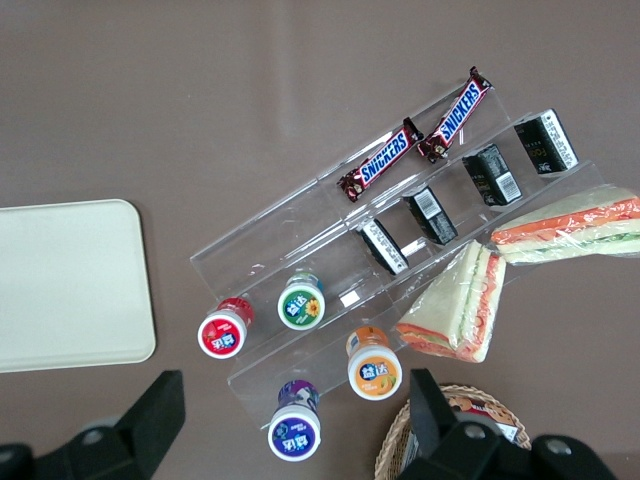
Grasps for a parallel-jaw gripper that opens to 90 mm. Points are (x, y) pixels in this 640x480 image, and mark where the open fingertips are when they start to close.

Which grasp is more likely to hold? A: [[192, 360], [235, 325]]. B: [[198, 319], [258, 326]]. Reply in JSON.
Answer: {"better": "B", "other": "finger_hits_object"}

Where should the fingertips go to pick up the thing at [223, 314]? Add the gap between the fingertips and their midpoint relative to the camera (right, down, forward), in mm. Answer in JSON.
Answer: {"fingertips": [[203, 309], [251, 347]], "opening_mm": 76, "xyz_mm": [-120, 109, 478]}

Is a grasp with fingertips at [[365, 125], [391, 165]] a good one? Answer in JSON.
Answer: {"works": false, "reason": "off_balance"}

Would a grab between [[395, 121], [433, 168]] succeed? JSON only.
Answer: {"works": true}

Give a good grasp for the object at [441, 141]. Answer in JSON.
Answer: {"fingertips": [[398, 118], [434, 167]]}

